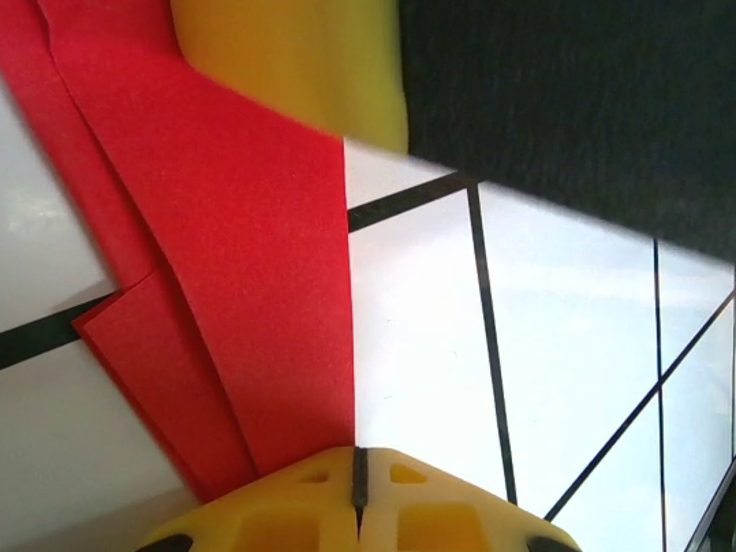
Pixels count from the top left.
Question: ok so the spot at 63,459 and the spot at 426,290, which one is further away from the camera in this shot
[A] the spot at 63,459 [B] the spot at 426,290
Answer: [B]

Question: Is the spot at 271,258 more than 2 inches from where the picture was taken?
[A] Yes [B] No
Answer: [A]

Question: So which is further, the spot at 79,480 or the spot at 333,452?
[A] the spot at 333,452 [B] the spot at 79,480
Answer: [A]

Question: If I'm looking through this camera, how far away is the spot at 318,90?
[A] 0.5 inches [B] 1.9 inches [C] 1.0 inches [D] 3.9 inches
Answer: [B]

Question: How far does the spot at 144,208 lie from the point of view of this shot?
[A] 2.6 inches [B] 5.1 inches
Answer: [A]

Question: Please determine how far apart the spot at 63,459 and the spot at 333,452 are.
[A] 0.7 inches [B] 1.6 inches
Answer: [B]

